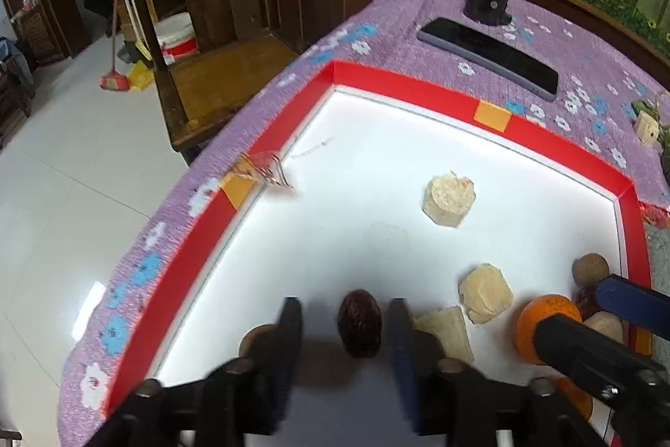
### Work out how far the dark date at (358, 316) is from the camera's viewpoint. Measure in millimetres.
About 110 mm.

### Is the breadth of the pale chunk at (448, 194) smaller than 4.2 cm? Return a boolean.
True

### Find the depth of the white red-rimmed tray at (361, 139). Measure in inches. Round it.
About 8 in.

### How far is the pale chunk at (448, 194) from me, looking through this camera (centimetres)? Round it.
About 16 cm.

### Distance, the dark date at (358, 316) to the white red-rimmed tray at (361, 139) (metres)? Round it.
About 0.13 m.

